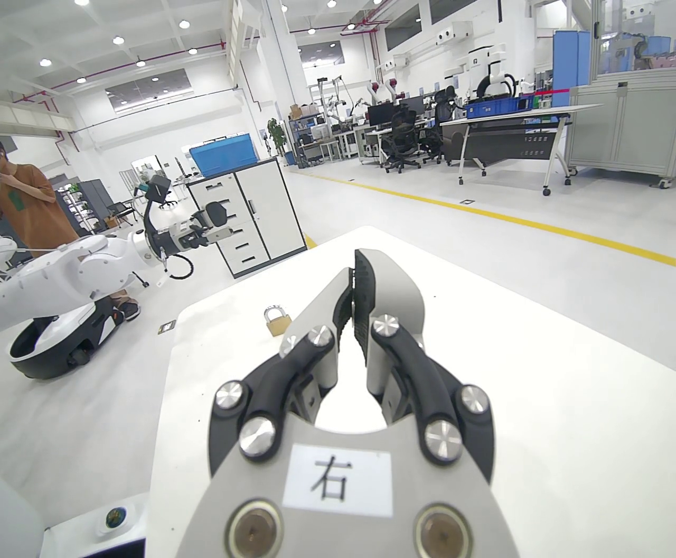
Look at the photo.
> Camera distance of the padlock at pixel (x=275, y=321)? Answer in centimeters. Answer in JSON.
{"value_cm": 47.4}
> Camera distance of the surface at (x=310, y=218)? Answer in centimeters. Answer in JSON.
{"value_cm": 357.7}
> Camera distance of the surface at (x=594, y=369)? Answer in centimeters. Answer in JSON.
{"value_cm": 28.0}
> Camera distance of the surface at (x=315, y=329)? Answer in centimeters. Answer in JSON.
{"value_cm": 9.0}
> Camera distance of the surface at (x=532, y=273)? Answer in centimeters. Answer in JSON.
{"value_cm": 148.5}
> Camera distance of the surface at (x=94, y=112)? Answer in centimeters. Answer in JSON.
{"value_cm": 539.1}
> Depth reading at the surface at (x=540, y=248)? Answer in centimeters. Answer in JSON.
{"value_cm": 167.3}
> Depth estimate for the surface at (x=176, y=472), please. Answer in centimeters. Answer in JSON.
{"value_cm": 30.3}
